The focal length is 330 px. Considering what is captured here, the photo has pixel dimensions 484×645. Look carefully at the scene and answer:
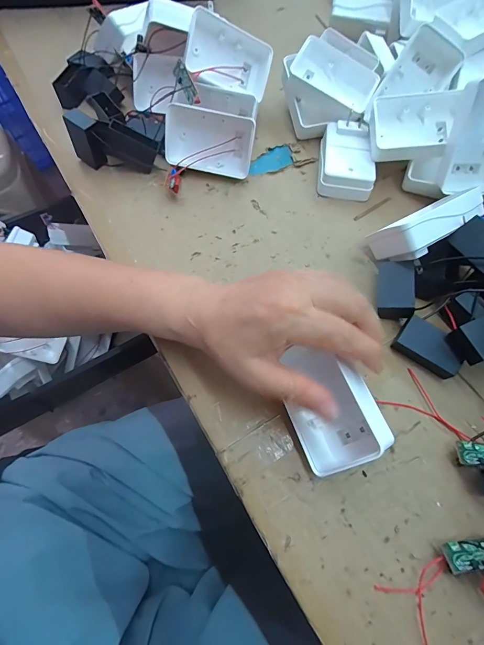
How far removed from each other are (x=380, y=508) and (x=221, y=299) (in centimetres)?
17.9

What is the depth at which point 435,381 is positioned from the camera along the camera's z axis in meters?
0.268

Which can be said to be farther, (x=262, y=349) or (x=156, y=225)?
(x=156, y=225)

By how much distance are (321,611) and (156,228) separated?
324 mm

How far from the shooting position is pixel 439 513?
226mm

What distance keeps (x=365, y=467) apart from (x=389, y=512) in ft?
0.100

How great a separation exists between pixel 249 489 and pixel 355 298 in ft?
0.484

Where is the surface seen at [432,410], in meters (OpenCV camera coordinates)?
(0.147, 0.068, 0.256)

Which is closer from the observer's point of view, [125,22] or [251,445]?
[251,445]

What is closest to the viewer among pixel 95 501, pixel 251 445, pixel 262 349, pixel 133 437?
pixel 262 349

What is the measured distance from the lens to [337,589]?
207 mm

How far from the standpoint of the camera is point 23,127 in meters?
1.385

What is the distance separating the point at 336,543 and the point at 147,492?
0.244m

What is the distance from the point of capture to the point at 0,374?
43.3 centimetres

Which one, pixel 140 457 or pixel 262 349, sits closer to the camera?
pixel 262 349

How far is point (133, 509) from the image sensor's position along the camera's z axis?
1.232 ft

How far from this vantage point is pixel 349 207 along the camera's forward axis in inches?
13.70

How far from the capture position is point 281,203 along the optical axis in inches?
13.66

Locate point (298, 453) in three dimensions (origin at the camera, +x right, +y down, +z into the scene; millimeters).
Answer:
(41, 95, 240)

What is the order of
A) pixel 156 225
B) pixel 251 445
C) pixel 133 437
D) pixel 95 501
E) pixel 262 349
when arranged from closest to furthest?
pixel 262 349 → pixel 251 445 → pixel 156 225 → pixel 95 501 → pixel 133 437

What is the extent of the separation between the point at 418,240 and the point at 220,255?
16.9 centimetres

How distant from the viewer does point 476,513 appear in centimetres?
22.6

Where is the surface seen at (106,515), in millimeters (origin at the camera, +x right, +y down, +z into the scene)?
(-149, 212, 363)
